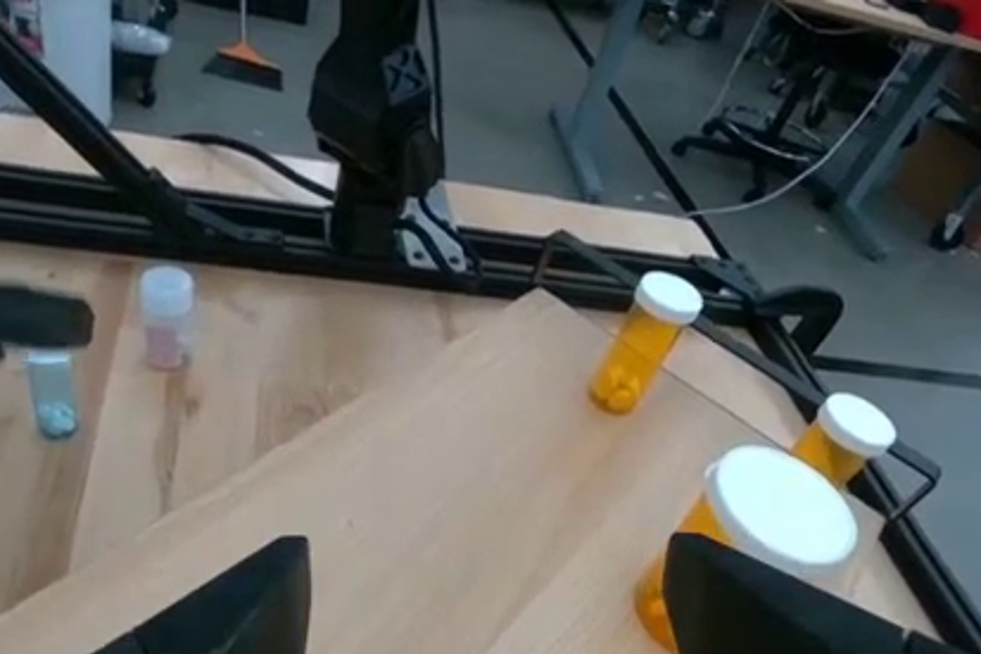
quick check: the white cap @ [780, 510] left or right of the tool tip

right

how much further forward from the jaw tips to the white cap @ [780, 510]

10.9 centimeters

